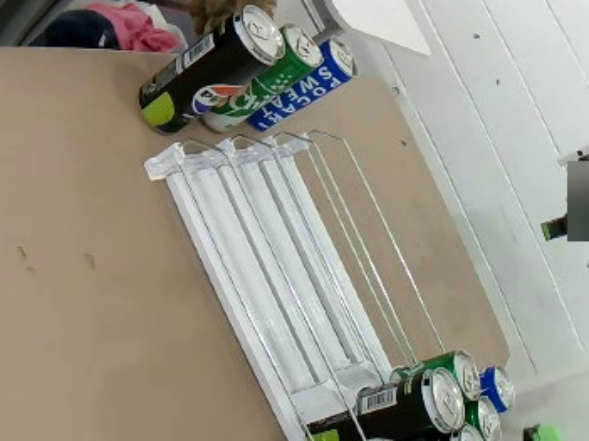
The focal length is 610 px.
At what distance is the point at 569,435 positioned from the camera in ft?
6.44

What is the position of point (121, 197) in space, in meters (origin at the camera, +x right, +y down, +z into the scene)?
(-0.142, -0.020, 0.485)

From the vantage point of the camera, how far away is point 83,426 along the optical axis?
14.55 inches

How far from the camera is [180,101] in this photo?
20.53 inches

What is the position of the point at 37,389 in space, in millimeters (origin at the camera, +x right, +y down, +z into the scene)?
(-167, 104, 356)

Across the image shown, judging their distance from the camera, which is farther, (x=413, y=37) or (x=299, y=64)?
(x=413, y=37)

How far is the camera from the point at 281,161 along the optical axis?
69.0cm

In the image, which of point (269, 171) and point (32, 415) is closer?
point (32, 415)

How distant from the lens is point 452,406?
1.534 feet

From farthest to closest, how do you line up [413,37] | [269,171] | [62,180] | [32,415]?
[413,37]
[269,171]
[62,180]
[32,415]

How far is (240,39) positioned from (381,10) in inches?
38.64

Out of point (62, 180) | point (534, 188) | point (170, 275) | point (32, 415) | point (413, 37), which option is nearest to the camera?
point (32, 415)

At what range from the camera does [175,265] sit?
50.1 centimetres

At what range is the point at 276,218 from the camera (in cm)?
63.6

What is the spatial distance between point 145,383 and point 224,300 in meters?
0.12

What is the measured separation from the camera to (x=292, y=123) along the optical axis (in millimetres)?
765

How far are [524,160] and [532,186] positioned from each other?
0.317 ft

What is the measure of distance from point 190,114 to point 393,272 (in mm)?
402

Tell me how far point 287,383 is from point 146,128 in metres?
0.26

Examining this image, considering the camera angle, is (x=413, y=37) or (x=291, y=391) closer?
(x=291, y=391)

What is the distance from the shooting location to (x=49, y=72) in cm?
46.9

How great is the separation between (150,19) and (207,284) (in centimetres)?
156.7

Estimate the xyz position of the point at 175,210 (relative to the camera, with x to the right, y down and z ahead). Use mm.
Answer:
(-105, -10, 530)
